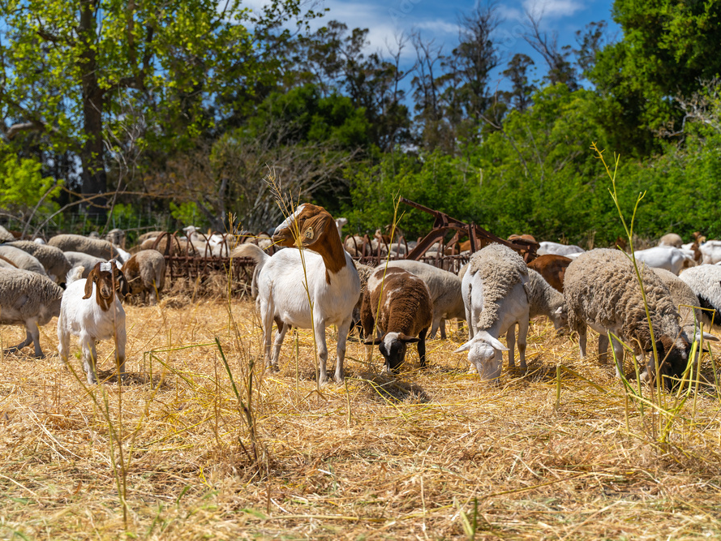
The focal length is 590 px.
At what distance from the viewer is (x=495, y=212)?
665 inches

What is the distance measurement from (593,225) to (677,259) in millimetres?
6687

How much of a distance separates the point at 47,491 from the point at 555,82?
43.8m

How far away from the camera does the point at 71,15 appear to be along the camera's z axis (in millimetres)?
22122

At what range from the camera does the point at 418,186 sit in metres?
16.1

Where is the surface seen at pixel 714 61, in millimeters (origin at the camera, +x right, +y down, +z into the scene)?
(14162, -8364, 23616)

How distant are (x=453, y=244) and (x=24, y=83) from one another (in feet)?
67.0

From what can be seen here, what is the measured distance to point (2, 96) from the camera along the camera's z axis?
2211 centimetres

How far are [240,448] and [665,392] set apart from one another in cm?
295

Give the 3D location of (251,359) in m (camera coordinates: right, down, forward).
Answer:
(-0.67, 0.55, 3.59)

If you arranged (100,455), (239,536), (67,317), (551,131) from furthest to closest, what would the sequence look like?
(551,131) > (67,317) > (100,455) > (239,536)

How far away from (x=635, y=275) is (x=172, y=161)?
21.4 metres

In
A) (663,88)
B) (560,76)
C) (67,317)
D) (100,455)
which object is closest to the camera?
(100,455)

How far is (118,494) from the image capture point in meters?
2.89

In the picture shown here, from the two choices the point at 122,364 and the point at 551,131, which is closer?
the point at 122,364

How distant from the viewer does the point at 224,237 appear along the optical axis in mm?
11516

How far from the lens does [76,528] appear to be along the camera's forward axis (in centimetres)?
265

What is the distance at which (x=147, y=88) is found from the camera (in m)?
22.7

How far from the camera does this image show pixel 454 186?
54.8ft

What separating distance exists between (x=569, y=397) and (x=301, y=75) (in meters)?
31.9

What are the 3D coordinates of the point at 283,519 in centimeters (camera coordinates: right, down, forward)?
(-37, 119, 280)

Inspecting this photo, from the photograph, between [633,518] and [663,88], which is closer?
[633,518]

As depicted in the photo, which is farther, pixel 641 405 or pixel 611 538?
pixel 641 405
